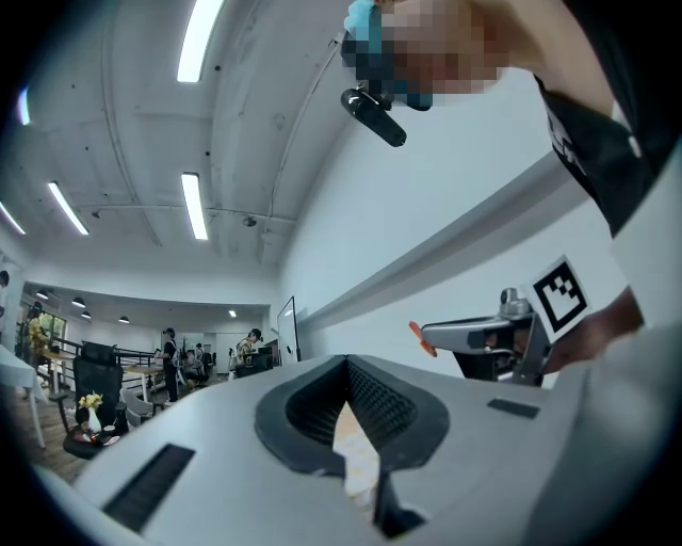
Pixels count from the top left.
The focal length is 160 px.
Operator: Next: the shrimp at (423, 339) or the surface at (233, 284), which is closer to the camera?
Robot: Looks like the shrimp at (423, 339).
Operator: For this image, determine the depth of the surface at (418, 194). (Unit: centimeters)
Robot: Its depth is about 67.2 centimetres.
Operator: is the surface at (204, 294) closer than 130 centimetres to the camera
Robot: no
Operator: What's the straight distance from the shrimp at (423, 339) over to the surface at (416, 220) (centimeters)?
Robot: Roughly 63.3 centimetres in a straight line.
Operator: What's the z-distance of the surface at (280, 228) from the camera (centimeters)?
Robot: 259.4 centimetres or so.
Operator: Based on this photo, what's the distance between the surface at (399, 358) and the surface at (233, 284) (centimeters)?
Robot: My estimate is 341.0 centimetres.
